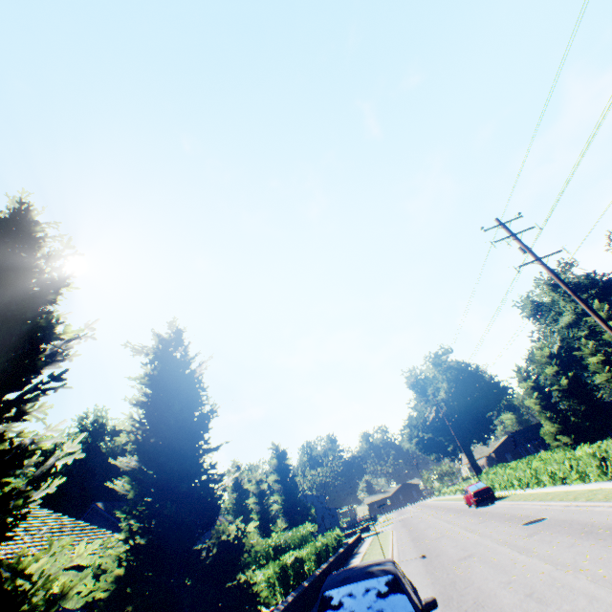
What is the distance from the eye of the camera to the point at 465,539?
14.9 meters

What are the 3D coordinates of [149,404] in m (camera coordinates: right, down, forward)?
(-5.42, 3.43, 10.60)

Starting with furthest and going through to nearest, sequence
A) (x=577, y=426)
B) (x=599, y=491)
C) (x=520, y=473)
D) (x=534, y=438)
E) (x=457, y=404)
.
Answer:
(x=457, y=404) → (x=534, y=438) → (x=577, y=426) → (x=520, y=473) → (x=599, y=491)

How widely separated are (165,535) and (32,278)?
7170 millimetres

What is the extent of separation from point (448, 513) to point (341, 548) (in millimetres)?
13430

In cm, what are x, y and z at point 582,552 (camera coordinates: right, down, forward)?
(732, 651, 809)

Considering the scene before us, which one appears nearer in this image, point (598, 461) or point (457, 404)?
point (598, 461)

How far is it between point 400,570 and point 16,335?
27.2ft

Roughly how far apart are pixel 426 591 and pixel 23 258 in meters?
14.0

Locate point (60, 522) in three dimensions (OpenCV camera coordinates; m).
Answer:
(-7.85, 6.93, 9.80)

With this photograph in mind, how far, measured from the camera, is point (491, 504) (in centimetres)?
2509

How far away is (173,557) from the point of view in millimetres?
7965

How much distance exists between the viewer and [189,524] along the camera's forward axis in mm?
8680

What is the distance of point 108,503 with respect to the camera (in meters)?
33.8

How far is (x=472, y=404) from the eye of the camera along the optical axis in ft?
193

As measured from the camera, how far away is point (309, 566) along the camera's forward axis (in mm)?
16484

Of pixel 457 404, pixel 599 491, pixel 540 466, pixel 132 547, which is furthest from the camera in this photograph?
pixel 457 404

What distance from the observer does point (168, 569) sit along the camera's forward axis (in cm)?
829

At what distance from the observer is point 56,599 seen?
379 centimetres

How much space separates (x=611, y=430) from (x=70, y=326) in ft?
178

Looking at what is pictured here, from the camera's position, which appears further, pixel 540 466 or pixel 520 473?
pixel 520 473

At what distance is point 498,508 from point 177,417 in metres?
23.6

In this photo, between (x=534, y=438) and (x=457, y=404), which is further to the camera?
(x=457, y=404)
